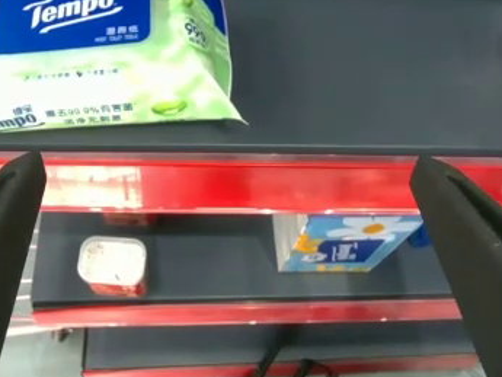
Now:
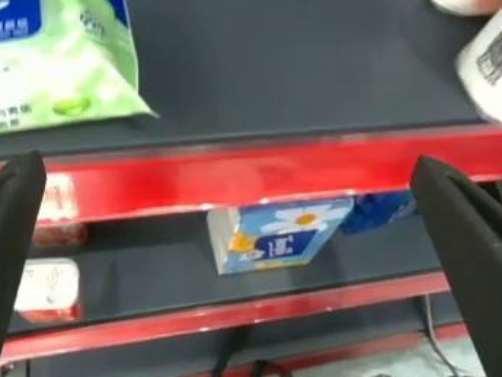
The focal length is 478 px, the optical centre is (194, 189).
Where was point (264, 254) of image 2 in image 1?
[326, 257]
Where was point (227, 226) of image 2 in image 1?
[294, 227]
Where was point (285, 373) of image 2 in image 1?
[333, 375]
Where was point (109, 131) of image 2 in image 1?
[199, 132]
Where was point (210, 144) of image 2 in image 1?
[292, 153]
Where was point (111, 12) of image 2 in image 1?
[212, 20]
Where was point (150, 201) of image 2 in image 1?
[229, 200]
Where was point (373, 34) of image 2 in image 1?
[468, 54]
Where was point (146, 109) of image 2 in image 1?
[236, 116]
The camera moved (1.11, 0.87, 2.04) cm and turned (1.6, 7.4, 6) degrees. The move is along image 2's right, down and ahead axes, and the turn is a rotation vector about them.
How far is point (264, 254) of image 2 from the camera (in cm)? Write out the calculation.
Same point in image 1: (326, 257)
Lens distortion: small
With the camera's turn undone = (326, 257) rotated by (-1.6, -7.4, -6) degrees = (269, 258)
Disparity in x = 269 - 264 = 5 px, too small to triangulate
Estimated depth ≈ 67.7 cm
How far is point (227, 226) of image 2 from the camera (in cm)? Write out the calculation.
Same point in image 1: (294, 227)
Lens distortion: small
With the camera's turn undone = (294, 227) rotated by (-1.6, -7.4, -6) degrees = (235, 232)
Disparity in x = 235 - 227 = 8 px, too small to triangulate
Estimated depth ≈ 62.5 cm
